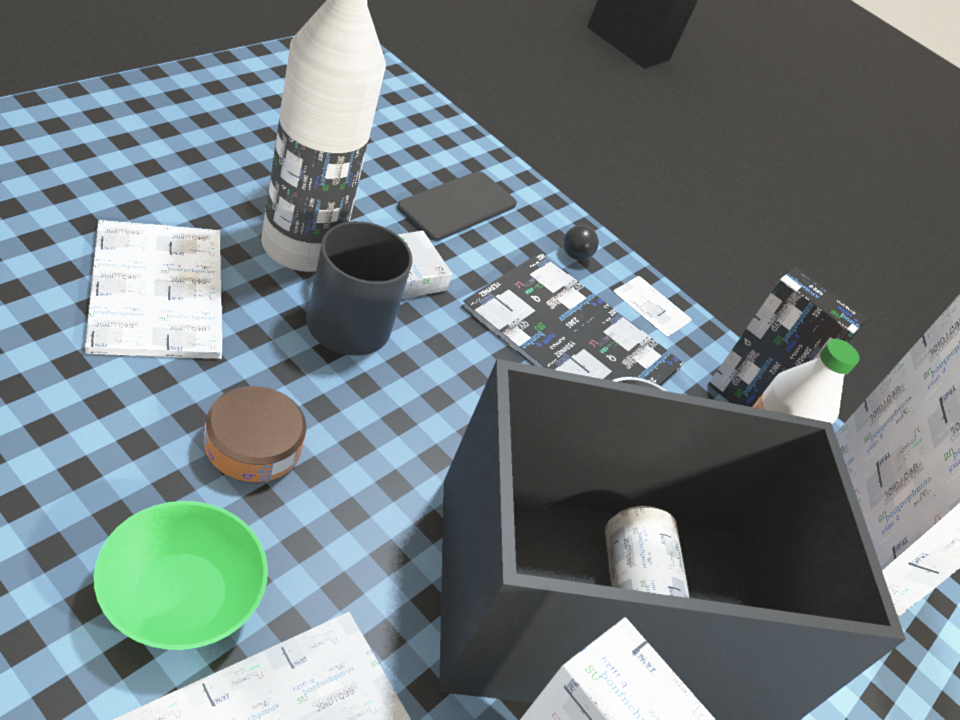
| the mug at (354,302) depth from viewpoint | 34.7 in. |
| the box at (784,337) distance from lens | 37.9 in. |
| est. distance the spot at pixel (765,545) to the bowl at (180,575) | 20.0 in. |
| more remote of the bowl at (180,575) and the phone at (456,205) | The phone. |
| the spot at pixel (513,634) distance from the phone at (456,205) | 24.1 in. |
